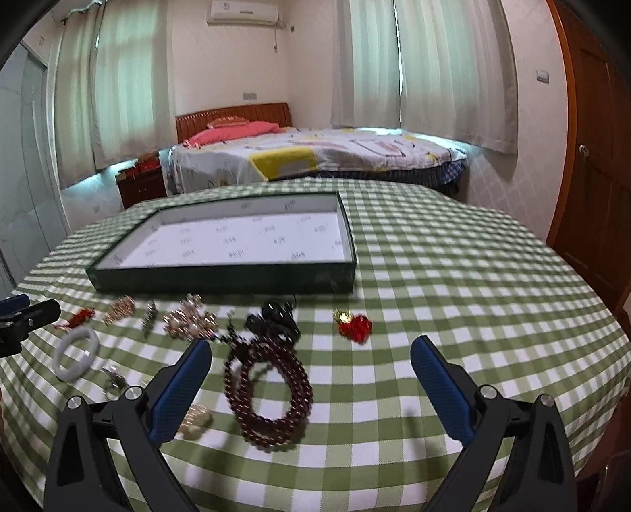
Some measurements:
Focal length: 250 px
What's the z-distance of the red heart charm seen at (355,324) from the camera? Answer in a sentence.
From the lens, the red heart charm seen at (355,324) is about 17.7cm away.
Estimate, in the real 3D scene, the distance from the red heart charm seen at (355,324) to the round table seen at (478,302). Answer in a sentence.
The segment joining the red heart charm seen at (355,324) and the round table seen at (478,302) has a length of 13.3cm.
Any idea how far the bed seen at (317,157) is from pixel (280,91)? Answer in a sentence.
Going straight from the bed seen at (317,157) to pixel (280,91) covers 257.2cm.
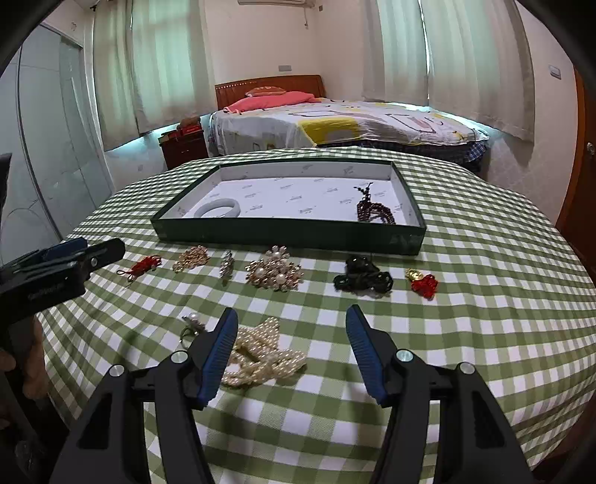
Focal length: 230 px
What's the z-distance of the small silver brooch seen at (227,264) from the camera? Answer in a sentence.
From the lens, the small silver brooch seen at (227,264) is about 22.0cm away.
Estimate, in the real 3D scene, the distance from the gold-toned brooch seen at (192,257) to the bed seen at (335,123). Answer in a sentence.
The segment joining the gold-toned brooch seen at (192,257) and the bed seen at (335,123) has a length of 63.7cm.
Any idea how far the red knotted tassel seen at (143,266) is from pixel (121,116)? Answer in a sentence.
Going straight from the red knotted tassel seen at (143,266) to pixel (121,116) covers 251.9cm.
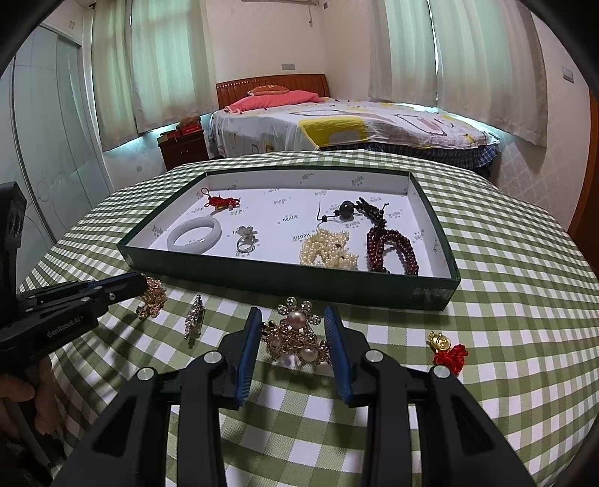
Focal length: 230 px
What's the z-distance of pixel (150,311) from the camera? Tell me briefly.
From the lens, pixel (150,311) is about 17.5cm away.
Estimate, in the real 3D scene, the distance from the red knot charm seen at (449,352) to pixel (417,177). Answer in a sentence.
The segment joining the red knot charm seen at (449,352) and pixel (417,177) has a length of 32.7cm.
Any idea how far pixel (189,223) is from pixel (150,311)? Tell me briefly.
Going straight from pixel (189,223) to pixel (150,311) covers 13.4cm.
